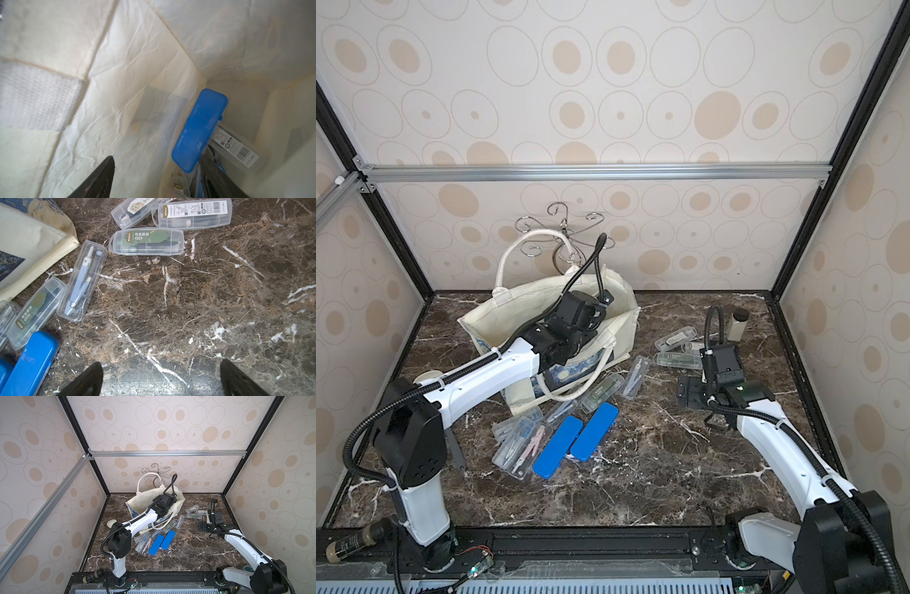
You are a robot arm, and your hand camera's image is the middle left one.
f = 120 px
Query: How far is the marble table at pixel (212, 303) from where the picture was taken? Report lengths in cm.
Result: ~20.5cm
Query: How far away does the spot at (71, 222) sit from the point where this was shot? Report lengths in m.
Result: ~0.252m
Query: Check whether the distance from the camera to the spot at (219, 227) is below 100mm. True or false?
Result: False
